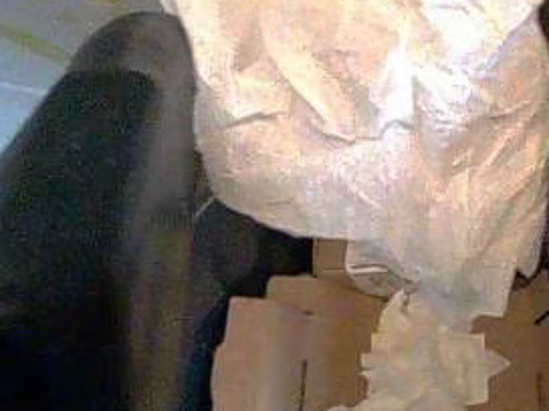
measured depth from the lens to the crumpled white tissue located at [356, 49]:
8 centimetres.
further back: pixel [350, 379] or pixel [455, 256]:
Pixel [350, 379].
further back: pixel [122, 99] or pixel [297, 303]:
Pixel [297, 303].
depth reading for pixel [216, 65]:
9 centimetres.
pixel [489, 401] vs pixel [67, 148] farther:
Pixel [489, 401].
